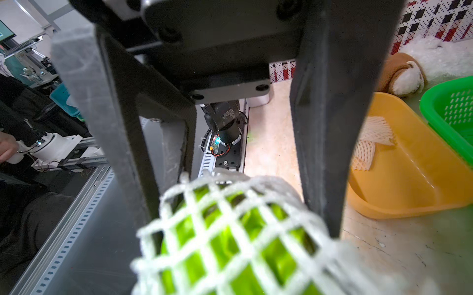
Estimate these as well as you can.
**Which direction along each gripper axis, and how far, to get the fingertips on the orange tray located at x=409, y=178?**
right: 0.312 m, down: 0.099 m, forward: 0.186 m

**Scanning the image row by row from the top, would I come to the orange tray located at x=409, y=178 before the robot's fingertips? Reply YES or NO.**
YES

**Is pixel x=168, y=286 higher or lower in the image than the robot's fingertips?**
lower

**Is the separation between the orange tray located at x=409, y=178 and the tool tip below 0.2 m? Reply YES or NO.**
NO

